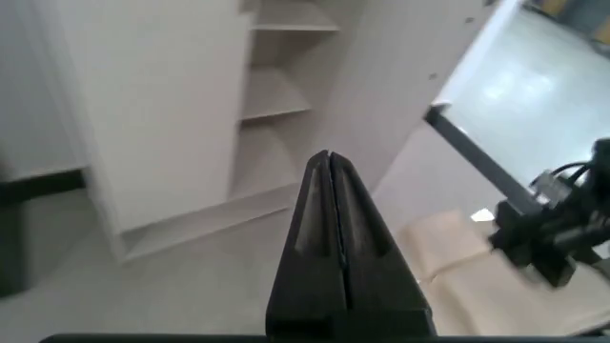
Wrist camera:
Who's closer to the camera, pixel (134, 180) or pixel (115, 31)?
pixel (115, 31)
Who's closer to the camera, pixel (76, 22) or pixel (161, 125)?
pixel (76, 22)
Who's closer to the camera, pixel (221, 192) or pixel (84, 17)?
pixel (84, 17)
